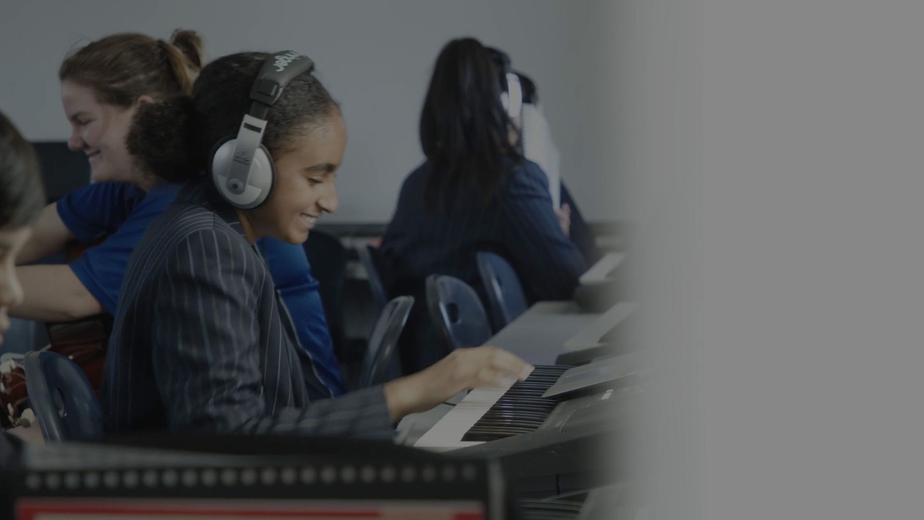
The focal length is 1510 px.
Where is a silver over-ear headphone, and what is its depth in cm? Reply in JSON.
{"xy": [247, 147], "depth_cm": 180.0}
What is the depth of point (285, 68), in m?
1.831
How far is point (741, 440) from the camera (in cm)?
118.7
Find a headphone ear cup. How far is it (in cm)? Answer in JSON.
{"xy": [254, 181], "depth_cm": 180.8}
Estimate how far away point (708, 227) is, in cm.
119.1
